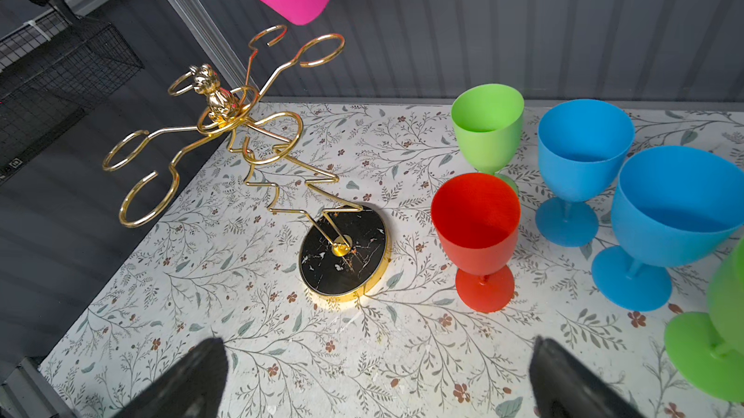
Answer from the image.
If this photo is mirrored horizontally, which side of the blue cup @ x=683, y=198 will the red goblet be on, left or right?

right

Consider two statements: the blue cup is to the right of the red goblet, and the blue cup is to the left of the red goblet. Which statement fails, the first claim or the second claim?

the second claim

